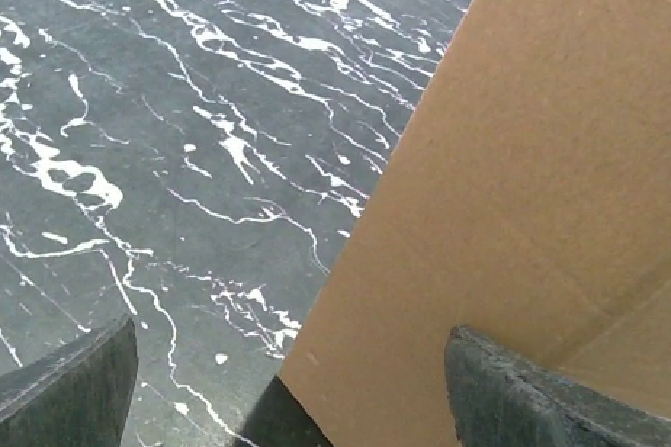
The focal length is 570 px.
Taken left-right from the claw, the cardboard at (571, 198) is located 5.4 centimetres right.
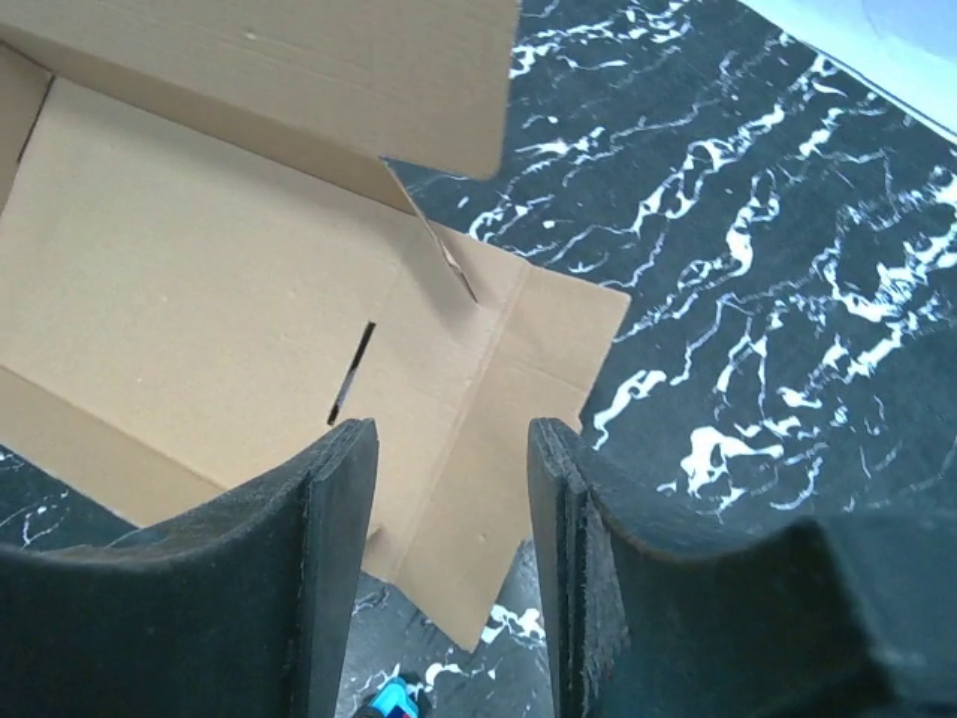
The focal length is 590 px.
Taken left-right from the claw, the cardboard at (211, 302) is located 14.1 centimetres left.
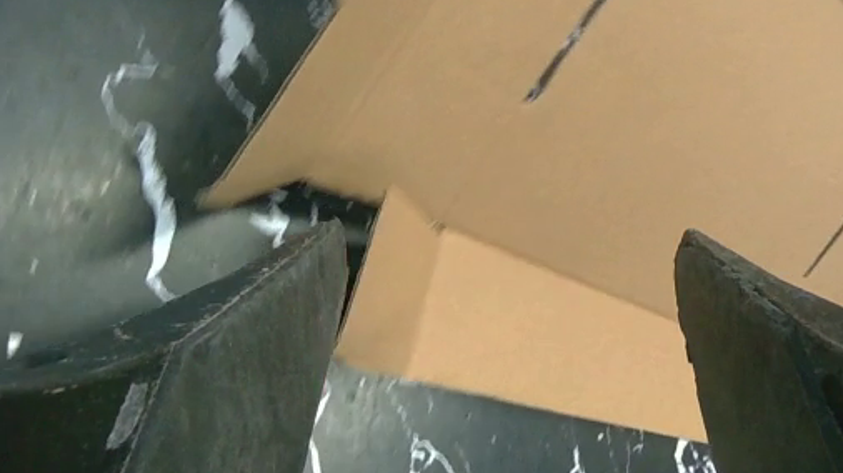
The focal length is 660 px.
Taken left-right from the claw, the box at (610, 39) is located 3.9 centimetres right.
